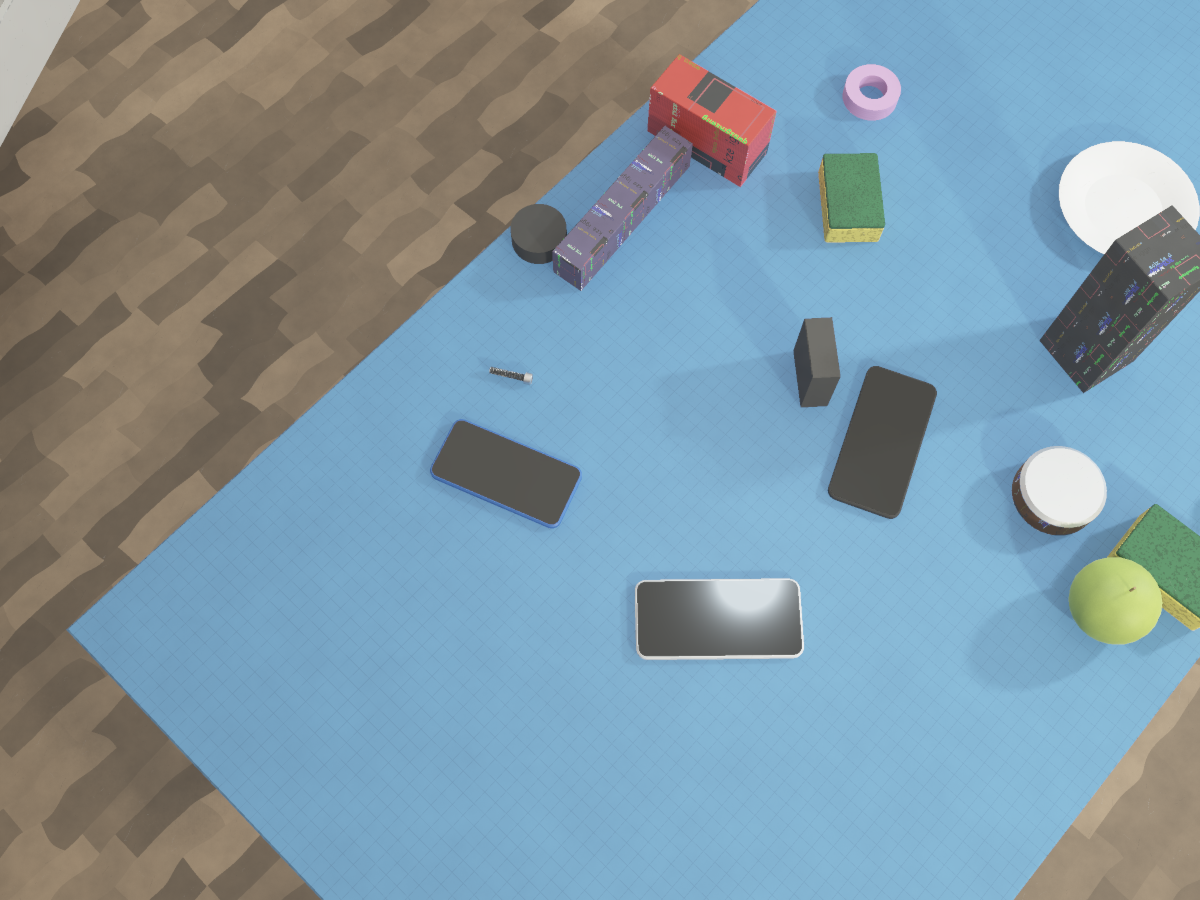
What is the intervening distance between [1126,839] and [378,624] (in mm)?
1148

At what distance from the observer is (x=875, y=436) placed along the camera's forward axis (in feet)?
4.279

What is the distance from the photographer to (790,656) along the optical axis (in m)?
1.224

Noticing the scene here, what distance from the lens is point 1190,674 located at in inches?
73.29

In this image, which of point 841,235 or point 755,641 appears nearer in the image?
point 755,641

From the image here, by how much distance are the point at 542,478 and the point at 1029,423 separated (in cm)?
50.3

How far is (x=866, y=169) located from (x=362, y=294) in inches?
37.76

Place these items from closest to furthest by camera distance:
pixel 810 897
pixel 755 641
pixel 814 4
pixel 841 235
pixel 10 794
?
pixel 810 897 < pixel 755 641 < pixel 841 235 < pixel 814 4 < pixel 10 794

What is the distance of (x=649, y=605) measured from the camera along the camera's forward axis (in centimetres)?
123.9

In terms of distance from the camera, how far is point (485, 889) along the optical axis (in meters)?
1.153

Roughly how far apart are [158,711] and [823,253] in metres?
0.821

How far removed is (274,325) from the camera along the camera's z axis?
2048 millimetres

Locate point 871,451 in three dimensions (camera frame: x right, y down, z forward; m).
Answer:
(0.275, 0.002, 1.298)

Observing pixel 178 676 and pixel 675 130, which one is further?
pixel 675 130

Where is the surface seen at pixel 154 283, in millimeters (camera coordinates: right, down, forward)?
(-719, -269, 2073)

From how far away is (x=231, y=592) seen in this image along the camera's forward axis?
4.096 ft

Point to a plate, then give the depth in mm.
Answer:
(1122,191), 1415 mm

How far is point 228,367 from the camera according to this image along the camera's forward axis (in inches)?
79.58
